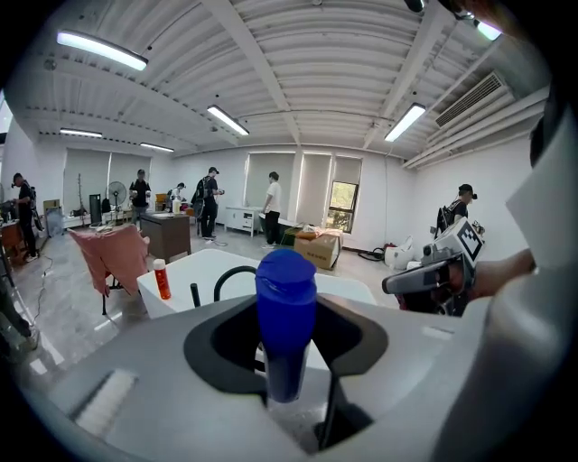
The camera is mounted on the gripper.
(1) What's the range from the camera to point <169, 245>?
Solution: 5.1ft, roughly.
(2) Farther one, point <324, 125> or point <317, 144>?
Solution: Probably point <317, 144>.
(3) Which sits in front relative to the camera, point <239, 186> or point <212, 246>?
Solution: Point <212, 246> is nearer the lens.
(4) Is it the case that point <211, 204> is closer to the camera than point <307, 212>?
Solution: yes
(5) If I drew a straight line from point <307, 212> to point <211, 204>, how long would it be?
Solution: 8.7ft
